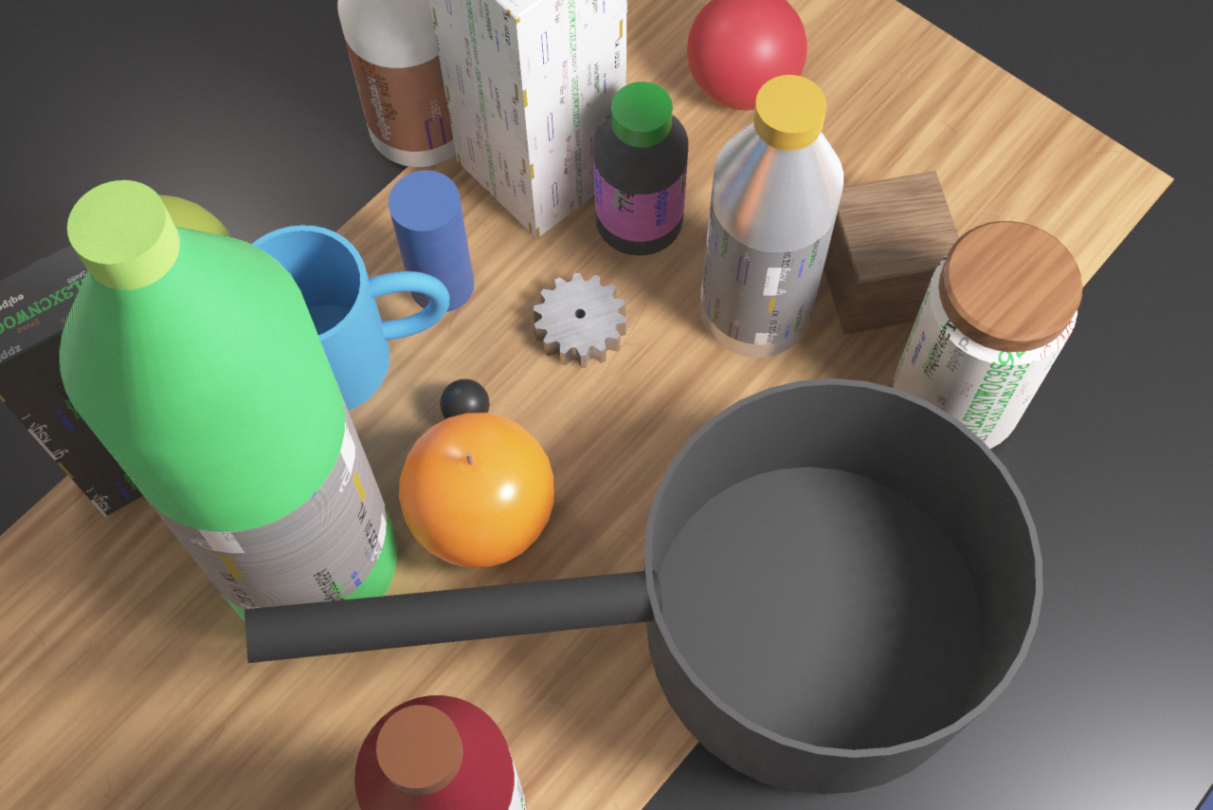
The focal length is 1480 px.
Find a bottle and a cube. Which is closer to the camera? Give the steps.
Bottle: at (437, 760), depth ≈ 53.2 cm
Cube: at (887, 249), depth ≈ 74.2 cm
Comparison: 53.2 < 74.2
Answer: bottle
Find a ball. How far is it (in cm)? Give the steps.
Position in the image: (463, 398)
Edge pixels: (440, 400), (487, 394)
Size in the image = √((487 − 440)² + (400 − 394)²) = 47 px
Physical size ≈ 2.4 cm
Distance = focal length × physical size / size in the image = 1480 × 2.4 / 47 = 75.6 cm
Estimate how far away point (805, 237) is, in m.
0.676
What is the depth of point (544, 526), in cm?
71.0
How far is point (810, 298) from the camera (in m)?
0.745
